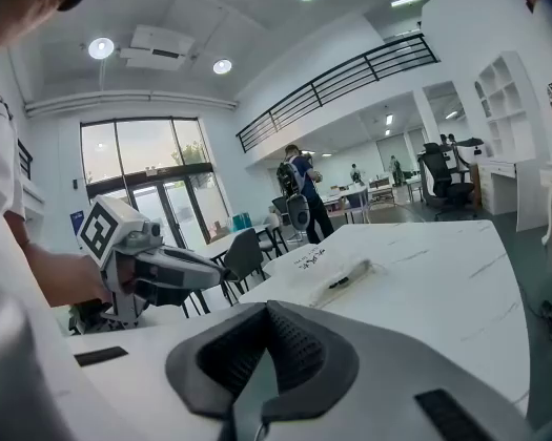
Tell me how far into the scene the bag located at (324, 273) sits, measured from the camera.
roughly 43 cm

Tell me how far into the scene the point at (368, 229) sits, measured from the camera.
roughly 72 cm

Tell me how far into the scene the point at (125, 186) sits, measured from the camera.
roughly 289 cm

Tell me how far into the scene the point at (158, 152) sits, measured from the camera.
roughly 365 cm

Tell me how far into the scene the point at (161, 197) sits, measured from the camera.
roughly 360 cm

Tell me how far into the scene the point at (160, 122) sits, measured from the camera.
roughly 368 cm

